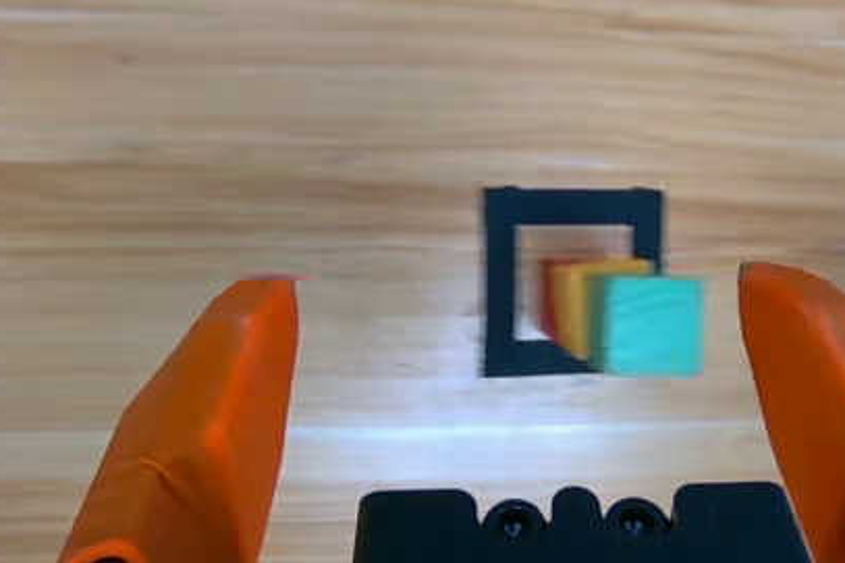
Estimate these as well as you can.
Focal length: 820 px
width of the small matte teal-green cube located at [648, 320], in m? 0.053
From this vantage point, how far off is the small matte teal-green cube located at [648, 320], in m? 0.373
